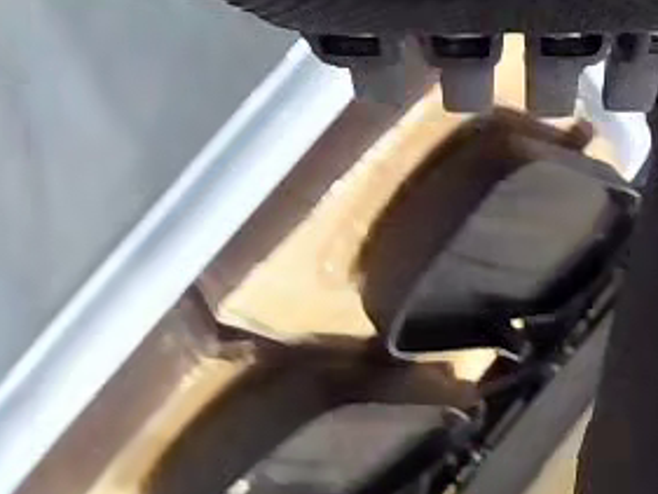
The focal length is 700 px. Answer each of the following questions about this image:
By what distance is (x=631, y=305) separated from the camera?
0.195ft

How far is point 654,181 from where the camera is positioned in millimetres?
55

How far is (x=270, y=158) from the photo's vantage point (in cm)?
31.4

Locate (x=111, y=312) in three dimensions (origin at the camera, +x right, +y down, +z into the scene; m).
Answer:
(-0.089, 0.026, 0.341)

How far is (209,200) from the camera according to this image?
32.1cm

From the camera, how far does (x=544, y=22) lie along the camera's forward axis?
2.97 inches

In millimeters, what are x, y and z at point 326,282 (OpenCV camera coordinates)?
(0, 18, 386)

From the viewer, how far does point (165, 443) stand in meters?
0.432

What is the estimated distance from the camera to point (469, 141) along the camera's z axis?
0.344 metres

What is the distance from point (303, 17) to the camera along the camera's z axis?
0.083 m

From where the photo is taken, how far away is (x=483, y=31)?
0.083 metres

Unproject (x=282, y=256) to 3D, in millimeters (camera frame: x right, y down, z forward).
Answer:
(-21, 4, 356)
